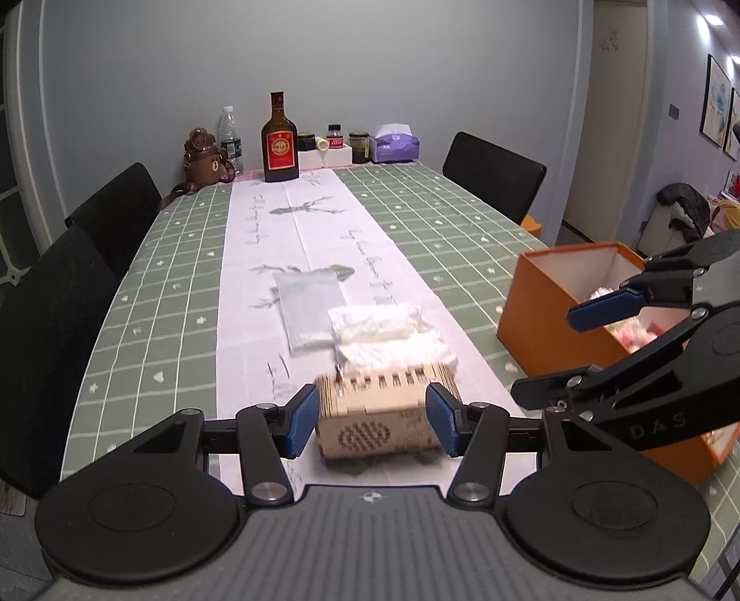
the brown liquor bottle at x=279, y=139 to the white crumpled soft bag at x=389, y=340 depth separation - 17.1 inches.
the green checked tablecloth at x=162, y=296 distance from viewpoint - 18.0 inches.
Euclidean distance the bear-shaped jar at x=204, y=157 to the wooden radio box at x=379, y=416 - 35.7 inches.
farther object (the open orange box at x=555, y=319 | the surface at x=272, y=297) - The surface at x=272, y=297.
